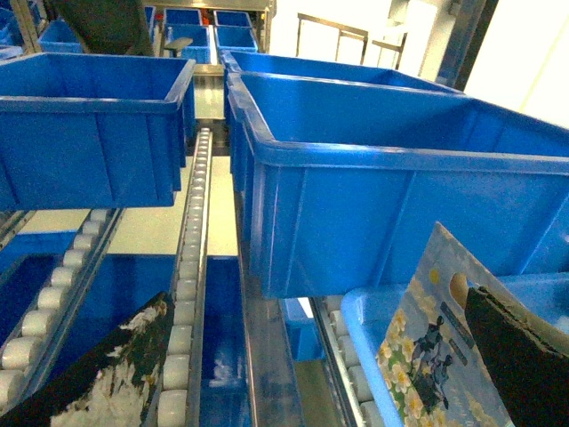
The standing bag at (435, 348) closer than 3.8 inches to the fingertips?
Nope.
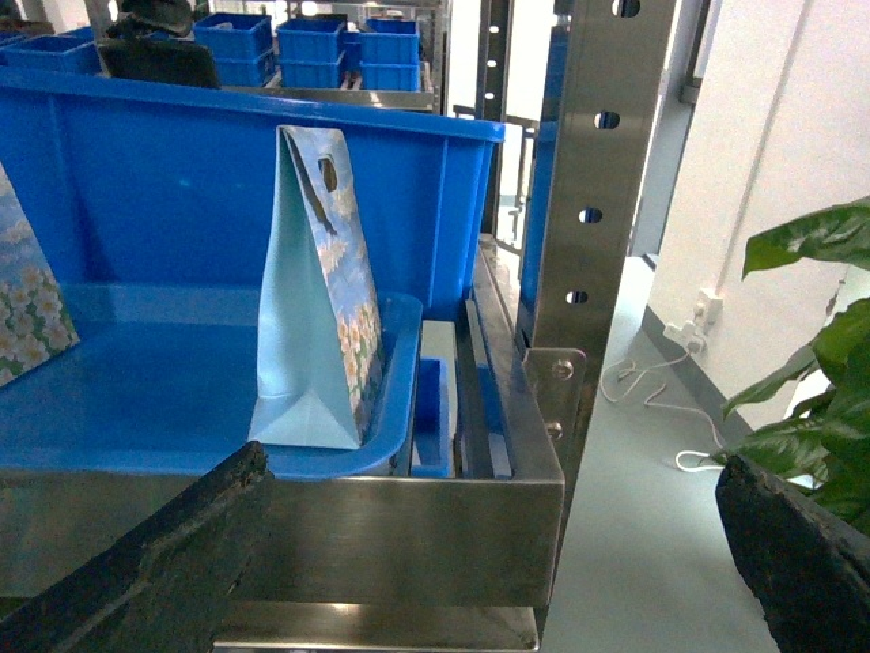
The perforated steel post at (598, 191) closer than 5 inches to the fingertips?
Nope.
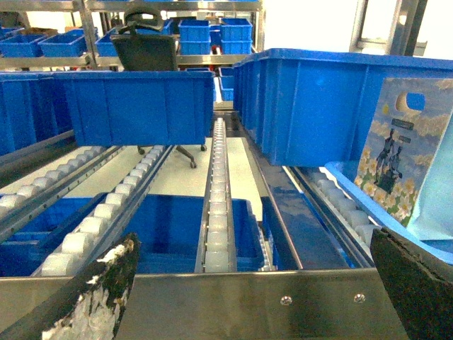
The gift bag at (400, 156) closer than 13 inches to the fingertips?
Yep.
